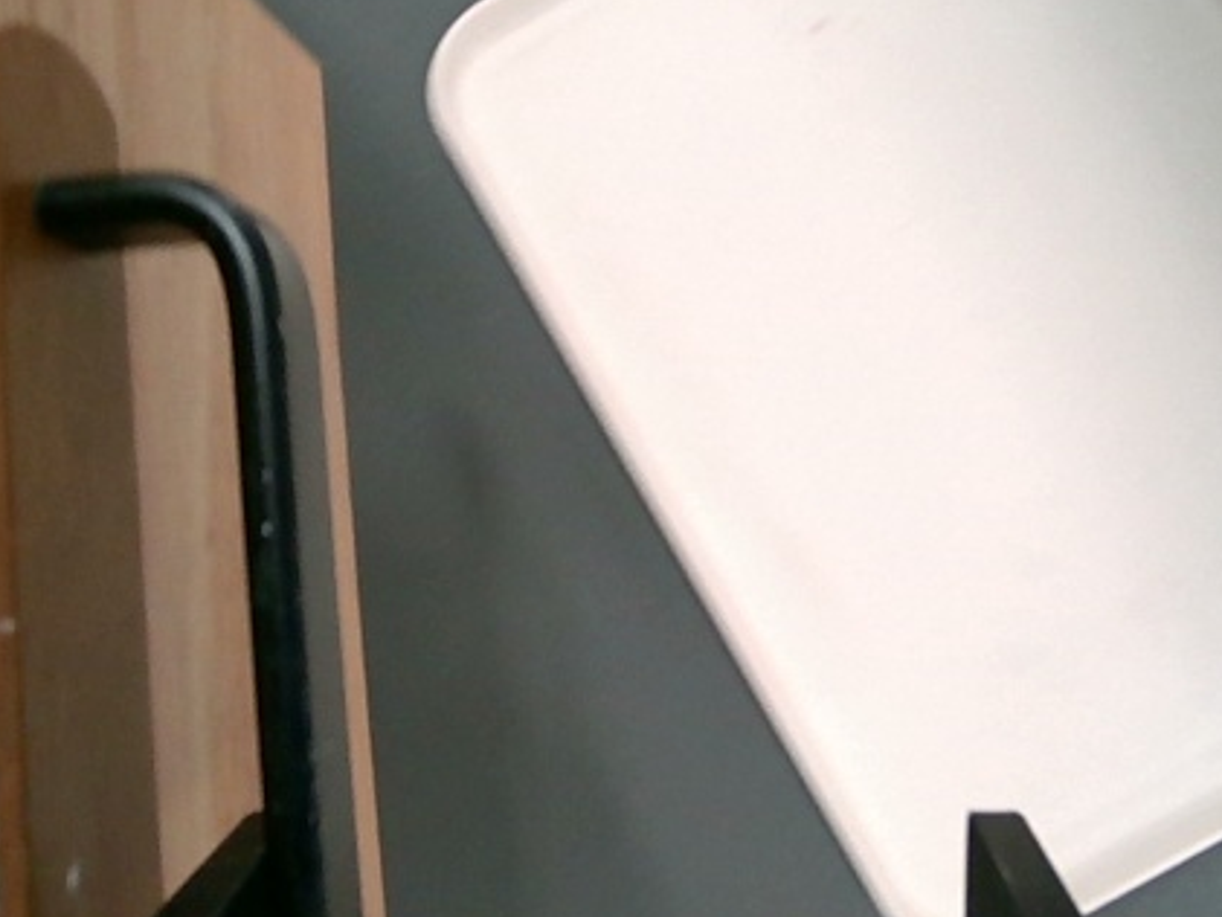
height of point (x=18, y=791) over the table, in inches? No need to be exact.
10 inches
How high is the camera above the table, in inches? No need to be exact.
16 inches
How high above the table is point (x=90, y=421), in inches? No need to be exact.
9 inches
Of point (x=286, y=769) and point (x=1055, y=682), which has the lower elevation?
point (x=1055, y=682)
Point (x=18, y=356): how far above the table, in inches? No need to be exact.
10 inches
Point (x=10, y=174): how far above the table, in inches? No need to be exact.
10 inches
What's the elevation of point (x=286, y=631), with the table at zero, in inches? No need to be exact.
10 inches
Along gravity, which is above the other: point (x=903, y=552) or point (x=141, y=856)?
point (x=141, y=856)
